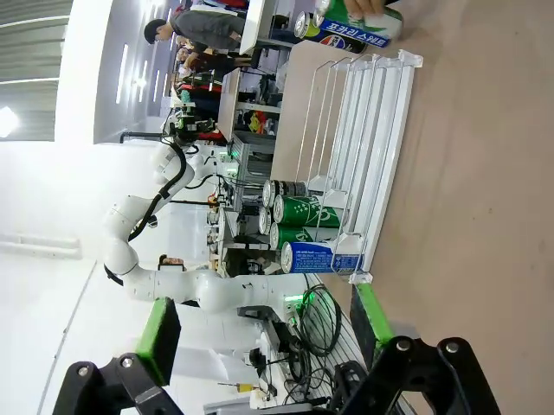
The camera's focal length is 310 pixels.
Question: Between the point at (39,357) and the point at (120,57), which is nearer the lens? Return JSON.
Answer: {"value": "point at (39,357)"}

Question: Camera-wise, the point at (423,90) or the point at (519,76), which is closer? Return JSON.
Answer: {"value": "point at (519,76)"}

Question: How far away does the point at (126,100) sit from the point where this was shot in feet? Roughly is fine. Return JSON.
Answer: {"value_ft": 15}

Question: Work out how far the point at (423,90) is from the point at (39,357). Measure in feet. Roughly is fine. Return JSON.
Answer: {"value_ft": 11}

